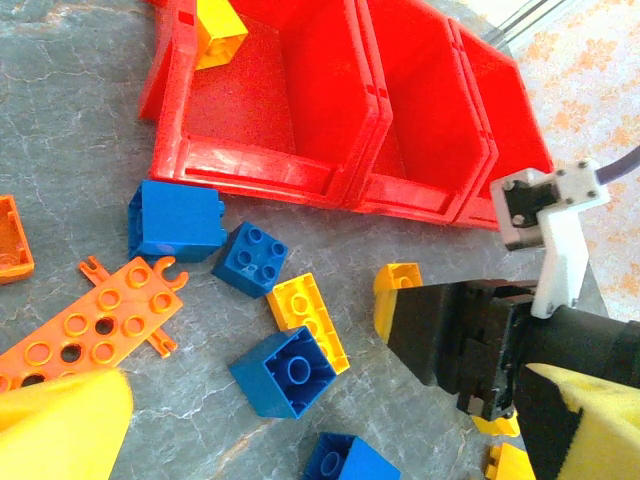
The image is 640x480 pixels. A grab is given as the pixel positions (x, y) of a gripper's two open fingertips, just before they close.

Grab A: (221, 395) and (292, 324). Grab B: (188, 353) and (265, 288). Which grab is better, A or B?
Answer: A

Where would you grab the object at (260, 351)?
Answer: [[246, 332], [288, 421]]

